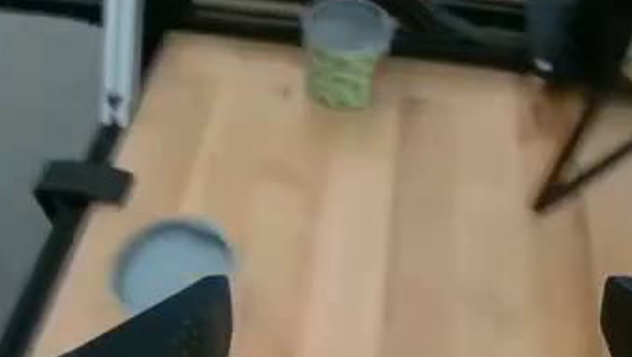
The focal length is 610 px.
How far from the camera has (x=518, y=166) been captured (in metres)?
0.443

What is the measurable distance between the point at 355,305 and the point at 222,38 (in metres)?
0.262

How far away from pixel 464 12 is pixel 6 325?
42.3 centimetres

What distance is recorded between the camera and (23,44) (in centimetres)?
175.5

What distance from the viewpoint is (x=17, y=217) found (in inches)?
55.95

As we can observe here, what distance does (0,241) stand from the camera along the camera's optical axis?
138.3cm

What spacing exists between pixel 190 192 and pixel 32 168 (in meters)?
1.222

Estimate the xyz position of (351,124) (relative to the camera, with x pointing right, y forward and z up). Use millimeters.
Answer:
(28, 465, 40)

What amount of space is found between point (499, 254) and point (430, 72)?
0.175 meters

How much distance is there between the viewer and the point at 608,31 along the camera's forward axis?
1.494ft

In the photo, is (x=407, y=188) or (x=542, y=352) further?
(x=407, y=188)

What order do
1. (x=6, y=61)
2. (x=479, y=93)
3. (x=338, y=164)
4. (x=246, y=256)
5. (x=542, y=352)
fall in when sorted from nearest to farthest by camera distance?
(x=542, y=352) < (x=246, y=256) < (x=338, y=164) < (x=479, y=93) < (x=6, y=61)

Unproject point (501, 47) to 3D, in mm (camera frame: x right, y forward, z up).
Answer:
(152, 492, 106)

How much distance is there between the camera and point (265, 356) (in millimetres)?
355

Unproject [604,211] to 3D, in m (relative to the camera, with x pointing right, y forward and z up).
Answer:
(0.205, 0.419, -0.023)

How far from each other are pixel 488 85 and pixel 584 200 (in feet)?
0.409

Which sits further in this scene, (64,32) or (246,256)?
(64,32)

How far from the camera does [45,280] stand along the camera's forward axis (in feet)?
1.269

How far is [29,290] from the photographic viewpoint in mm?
384

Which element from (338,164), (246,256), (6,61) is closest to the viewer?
(246,256)

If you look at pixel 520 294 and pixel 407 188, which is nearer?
pixel 520 294

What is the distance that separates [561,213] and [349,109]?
0.573 ft

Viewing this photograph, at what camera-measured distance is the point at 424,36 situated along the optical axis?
49.6 centimetres
